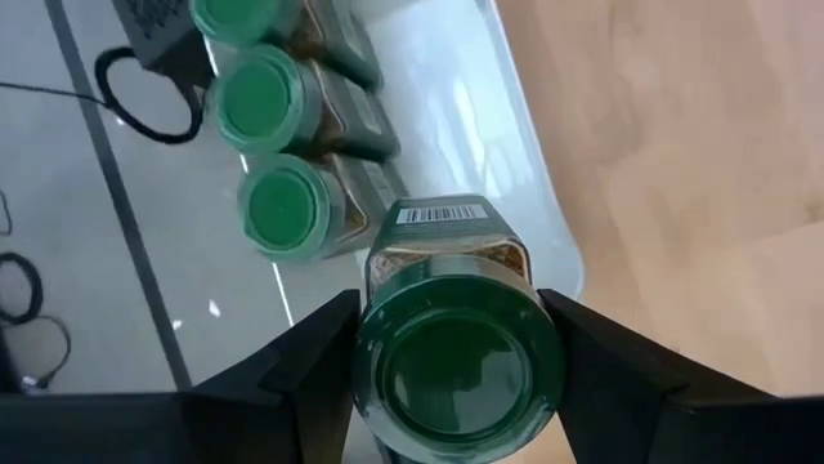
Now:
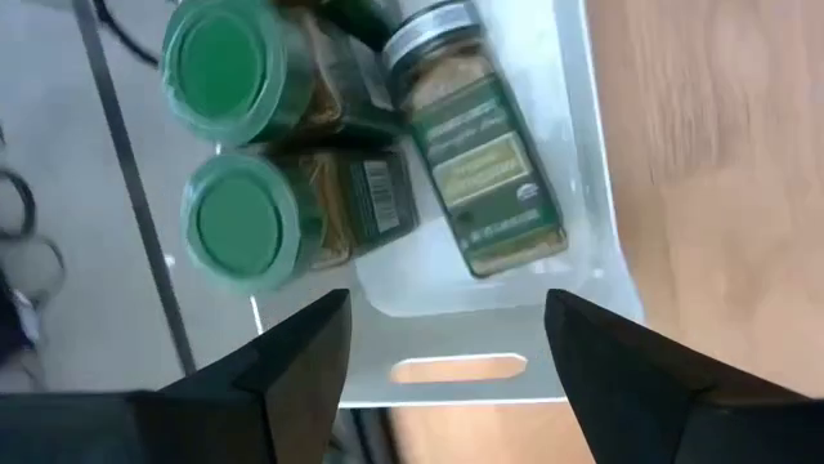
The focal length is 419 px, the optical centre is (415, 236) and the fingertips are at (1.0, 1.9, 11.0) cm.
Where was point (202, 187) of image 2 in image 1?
[251, 190]
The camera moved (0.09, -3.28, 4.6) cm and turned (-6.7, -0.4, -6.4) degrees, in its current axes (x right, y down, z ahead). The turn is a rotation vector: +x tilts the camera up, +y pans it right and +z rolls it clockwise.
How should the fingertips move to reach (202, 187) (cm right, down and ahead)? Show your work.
In image 1: (251, 190)
Lens distortion: small
Corrected for the turn = (251, 190) rotated by (6.7, 0.4, 6.4) degrees = (260, 121)
Parallax in y = 121 - 187 = -66 px
Pixels from centre = 121 - 236 = -115 px
Depth = (focal length × move down - pixels from centre × move ahead) / parallax = (419 × (-3.28) - (-115) × 4.6) / (-66) = (-1374.32 - (-529)) / (-66) = -845.32 / (-66) = 12.8 cm
Right of the camera = (x - centre x) × depth / focal length = (202 - 415) × 12.8 / 419 = -6.5 cm
Down from the camera = (y - centre y) × depth / focal length = (187 - 236) × 12.8 / 419 = -1.5 cm
From the fingertips = (right, down, depth) - fingertips = (-6.5, -1.5, 12.8) - (1.0, 1.9, 11.0) = (-7.5, -3.4, 1.8) cm
Would the fingertips close on that exact spot? no
